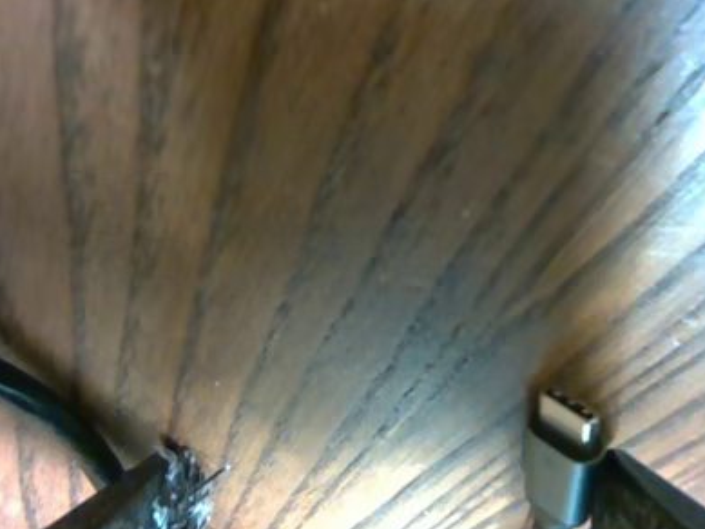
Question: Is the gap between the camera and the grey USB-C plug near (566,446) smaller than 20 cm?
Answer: yes

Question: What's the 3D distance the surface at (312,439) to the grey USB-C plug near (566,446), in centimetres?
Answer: about 3.8 cm

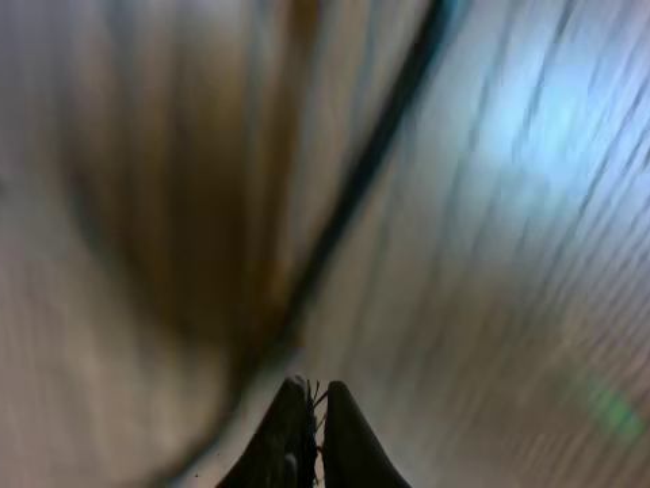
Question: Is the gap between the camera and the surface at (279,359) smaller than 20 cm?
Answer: yes

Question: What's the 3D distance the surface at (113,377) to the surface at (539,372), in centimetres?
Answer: about 10.9 cm

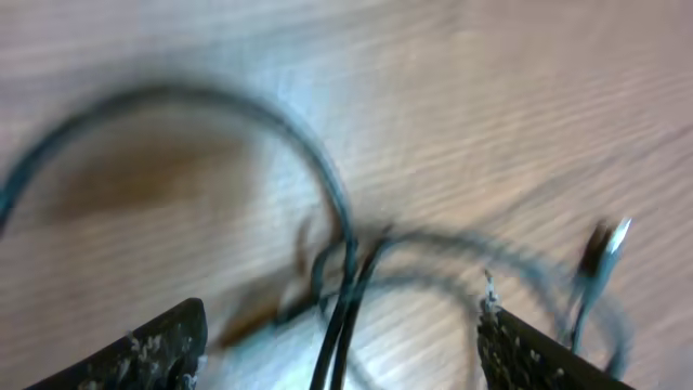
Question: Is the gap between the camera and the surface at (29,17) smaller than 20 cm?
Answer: yes

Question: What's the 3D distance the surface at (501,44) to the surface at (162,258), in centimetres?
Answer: about 17.3 cm

